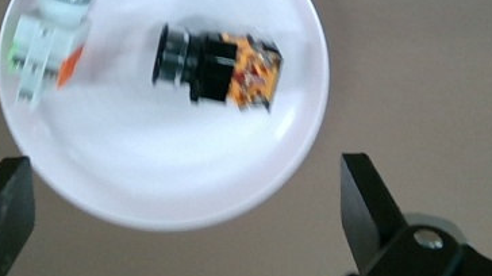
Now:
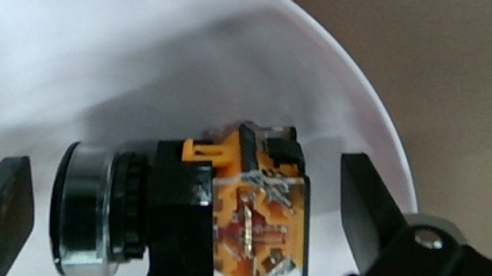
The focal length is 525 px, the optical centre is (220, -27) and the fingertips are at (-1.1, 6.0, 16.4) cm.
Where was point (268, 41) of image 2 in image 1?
out of view
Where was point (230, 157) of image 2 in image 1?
[244, 43]
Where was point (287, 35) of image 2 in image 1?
out of view
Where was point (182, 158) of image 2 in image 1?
[221, 41]
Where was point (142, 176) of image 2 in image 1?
[203, 45]
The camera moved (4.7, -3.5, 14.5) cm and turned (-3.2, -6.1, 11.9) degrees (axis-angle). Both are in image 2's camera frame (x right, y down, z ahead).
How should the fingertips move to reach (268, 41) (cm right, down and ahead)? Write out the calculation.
Same point in image 1: out of view, so can't triangulate
Depth ≈ 15.0 cm
Right of the camera = (x - centre x) · depth / focal length = (268 - 220) · 15.0 / 525 = 1.4 cm
Down from the camera = (y - centre y) · depth / focal length = (41 - (-27)) · 15.0 / 525 = 1.9 cm
From the fingertips = (right, down, depth) - fingertips = (1.4, 1.9, 15.0) - (-1.1, 6.0, 16.4) = (2.5, -4.1, -1.4) cm
Would closing now pinch that exact spot? no
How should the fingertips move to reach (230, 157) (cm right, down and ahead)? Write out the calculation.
Same point in image 1: (244, 43)
Lens distortion: small
Without the rotation = (244, 43) rotated by (3.2, 6.1, -11.9) degrees = (311, 2)
Parallax in y = 2 - 157 = -155 px
Pixels from centre = 2 - (-27) = 29 px
Depth = (focal length · move down - pixels from centre · move ahead) / parallax = (525 · (-3.5) - 29 · 14.5) / (-155) = (-1837.5 - 420.5) / (-155) = -2258 / (-155) = 14.6 cm
Right of the camera = (x - centre x) · depth / focal length = (230 - 220) · 14.6 / 525 = 0.3 cm
Down from the camera = (y - centre y) · depth / focal length = (157 - (-27)) · 14.6 / 525 = 5.1 cm
From the fingertips = (right, down, depth) - fingertips = (0.3, 5.1, 14.6) - (-1.1, 6.0, 16.4) = (1.4, -0.9, -1.8) cm
Would closing now pinch that exact spot? maybe
